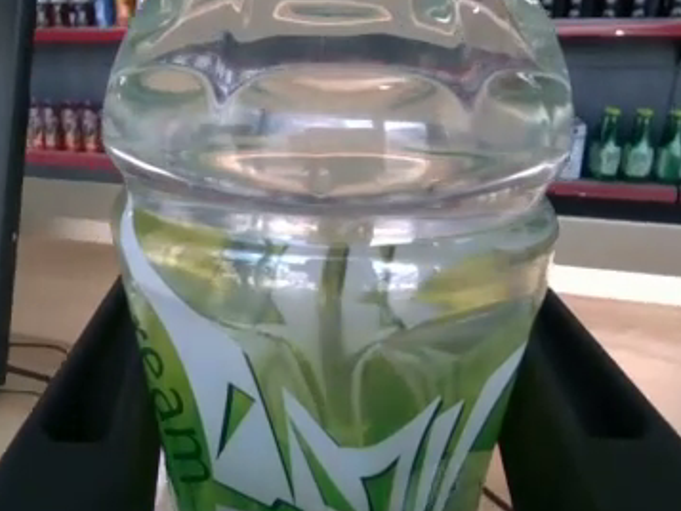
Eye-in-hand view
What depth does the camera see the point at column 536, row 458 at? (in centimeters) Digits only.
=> 9.1
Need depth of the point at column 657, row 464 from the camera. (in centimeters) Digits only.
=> 7.8
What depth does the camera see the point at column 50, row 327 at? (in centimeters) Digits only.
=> 63.5
